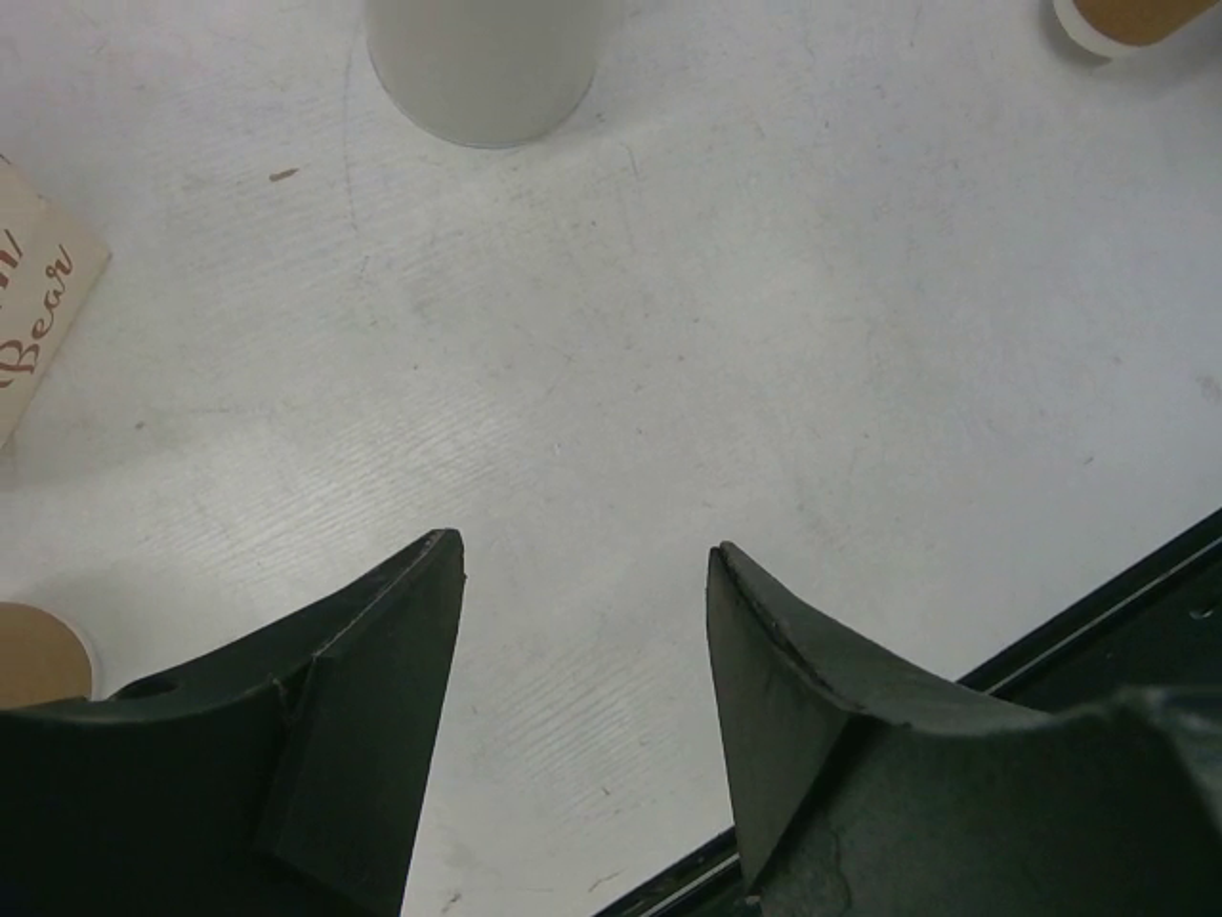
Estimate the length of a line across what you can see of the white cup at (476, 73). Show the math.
True size ≈ 9.4 cm
Edges: (379, 73), (592, 73)
Size in pixels = 592 - 379 = 213 px
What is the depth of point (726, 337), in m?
0.354
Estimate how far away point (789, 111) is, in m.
0.373
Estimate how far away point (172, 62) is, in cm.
32.5
